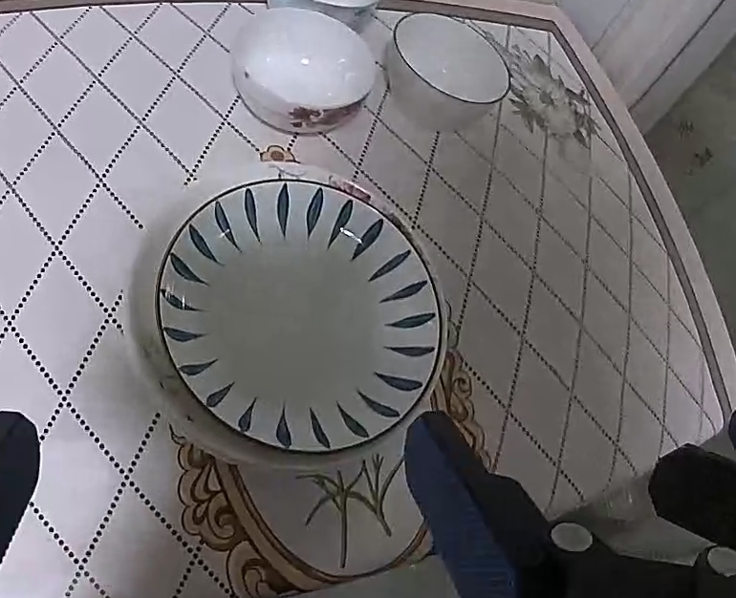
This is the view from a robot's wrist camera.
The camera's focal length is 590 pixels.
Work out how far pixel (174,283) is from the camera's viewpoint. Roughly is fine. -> 34 cm
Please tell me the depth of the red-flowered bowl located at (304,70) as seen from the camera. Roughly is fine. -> 47 cm
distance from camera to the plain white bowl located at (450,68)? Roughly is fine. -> 52 cm
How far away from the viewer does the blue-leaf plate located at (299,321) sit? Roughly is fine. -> 38 cm
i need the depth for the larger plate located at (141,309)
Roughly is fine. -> 32 cm
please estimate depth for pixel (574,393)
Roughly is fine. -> 46 cm
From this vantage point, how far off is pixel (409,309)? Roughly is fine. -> 40 cm
